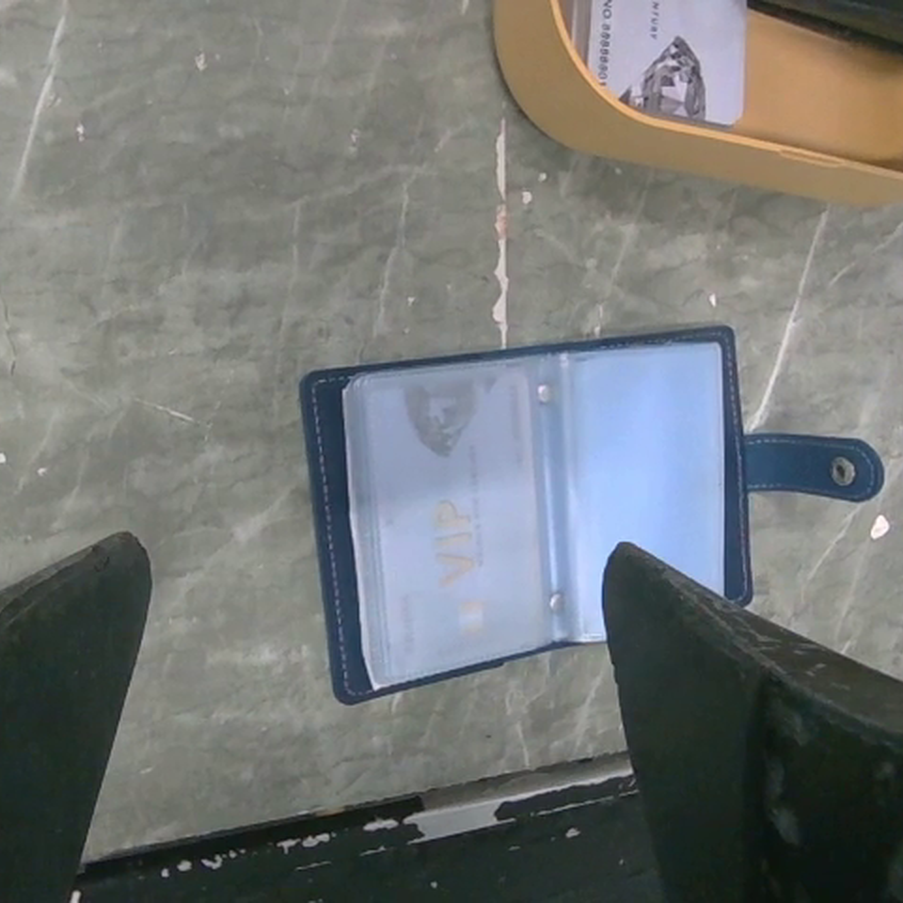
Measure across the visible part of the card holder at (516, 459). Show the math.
Actual span ≈ 18.5 cm
Opposite edges: (316, 539), (880, 474)
Span in the image = sqrt((880 - 316)^2 + (539 - 474)^2) = 568 px
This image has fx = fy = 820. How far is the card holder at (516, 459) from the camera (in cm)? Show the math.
Distance = focal length * actual span / span in the image = 820 * 18.5 / 568 = 26.7 cm
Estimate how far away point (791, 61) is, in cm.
28.7
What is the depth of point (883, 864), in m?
0.062
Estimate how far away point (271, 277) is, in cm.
23.6
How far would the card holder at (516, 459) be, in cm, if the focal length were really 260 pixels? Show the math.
Distance = focal length * actual span / span in the image = 260 * 18.5 / 568 = 8.5 cm
